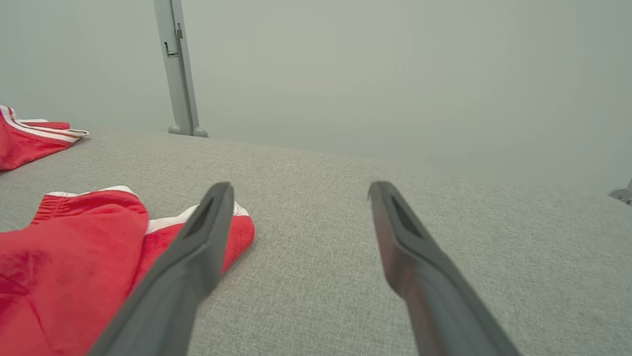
### Estimate the camera's range to the shorts at [1, 292]. Use cm.
17.7

### Please give distance of the point at [398, 169] from the shorts at [1, 292]. Use cm.
37.9

### Compare the point at [372, 140] with the point at [587, 330]: which one is closer to the camera?
point at [587, 330]

### Estimate the camera's range to the point at [398, 169]. Use cm.
43.0

### How far off is the point at [32, 56] from whoever took this picture (cm)?
91.2

### Taking 23 centimeters as the threshold, is the point at [600, 198] beyond it from the camera?
Yes

